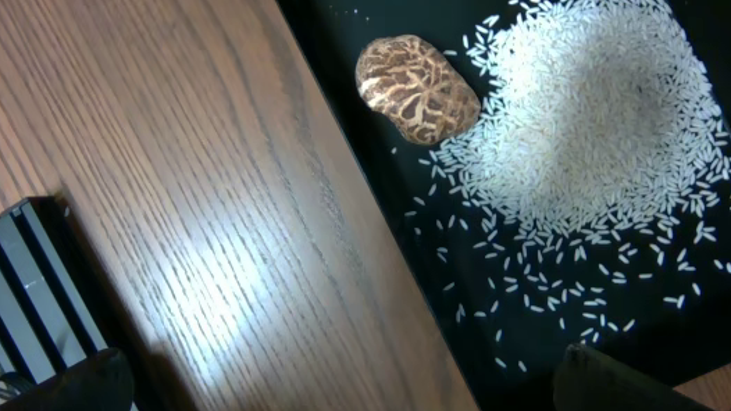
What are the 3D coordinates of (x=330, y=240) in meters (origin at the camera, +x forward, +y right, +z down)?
(0.247, -0.020, 0.019)

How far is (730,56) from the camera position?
221 millimetres

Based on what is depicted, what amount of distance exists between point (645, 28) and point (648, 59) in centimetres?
1.5

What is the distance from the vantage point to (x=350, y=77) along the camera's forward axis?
0.786ft

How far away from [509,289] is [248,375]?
151 millimetres

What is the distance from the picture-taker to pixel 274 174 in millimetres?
246

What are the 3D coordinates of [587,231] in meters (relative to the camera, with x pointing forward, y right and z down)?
(0.239, 0.115, 0.013)

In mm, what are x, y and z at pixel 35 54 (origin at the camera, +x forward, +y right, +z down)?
(247, -188, -86)

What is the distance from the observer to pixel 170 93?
246mm

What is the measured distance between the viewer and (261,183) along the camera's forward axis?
0.809ft

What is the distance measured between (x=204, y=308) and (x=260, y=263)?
42 millimetres

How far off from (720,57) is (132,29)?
0.995 ft

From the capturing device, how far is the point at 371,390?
248mm

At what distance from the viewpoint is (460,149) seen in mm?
239

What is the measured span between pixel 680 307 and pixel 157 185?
0.29m

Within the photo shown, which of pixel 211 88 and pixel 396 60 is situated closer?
pixel 396 60

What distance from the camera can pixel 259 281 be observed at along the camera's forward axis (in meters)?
0.25

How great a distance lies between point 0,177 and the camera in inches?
9.81

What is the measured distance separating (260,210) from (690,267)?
0.746 ft
